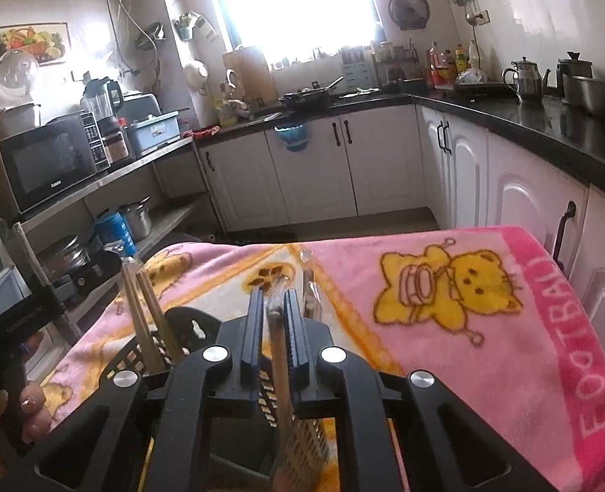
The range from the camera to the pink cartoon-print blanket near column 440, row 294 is 35.5cm.
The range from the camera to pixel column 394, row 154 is 141.7cm.
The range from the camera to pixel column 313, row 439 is 17.3cm.
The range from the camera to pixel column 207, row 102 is 182.0cm.
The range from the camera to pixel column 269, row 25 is 165.8cm.
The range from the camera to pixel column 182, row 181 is 167.3cm.
